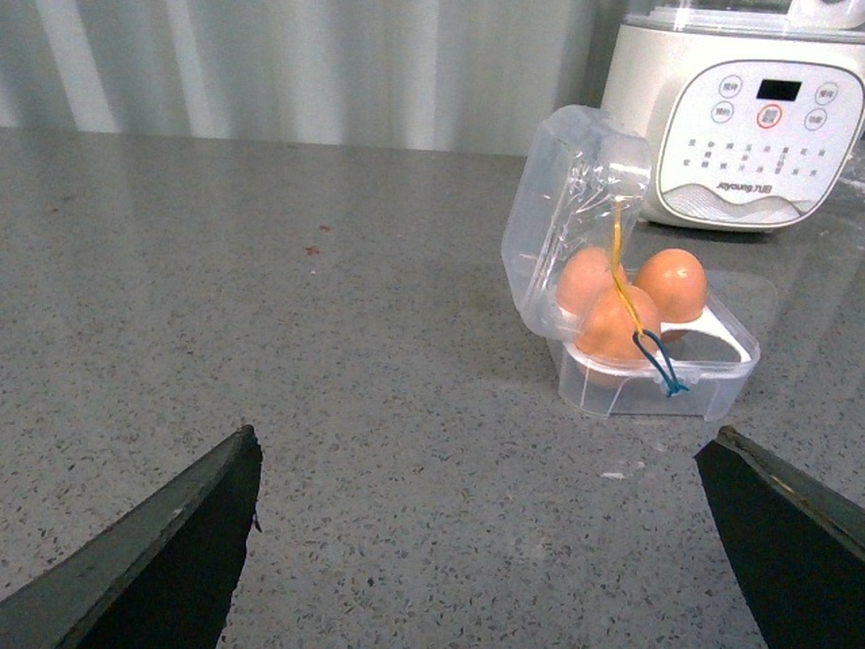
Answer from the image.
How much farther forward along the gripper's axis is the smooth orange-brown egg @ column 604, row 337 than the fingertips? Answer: 14.6 cm
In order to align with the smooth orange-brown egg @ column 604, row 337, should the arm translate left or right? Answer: Right
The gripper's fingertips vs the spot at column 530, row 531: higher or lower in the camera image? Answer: Higher
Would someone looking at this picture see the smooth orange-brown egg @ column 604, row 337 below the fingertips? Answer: No
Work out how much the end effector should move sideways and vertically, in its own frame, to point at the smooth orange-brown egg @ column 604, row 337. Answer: 7.5 cm to the right, 6.2 cm down
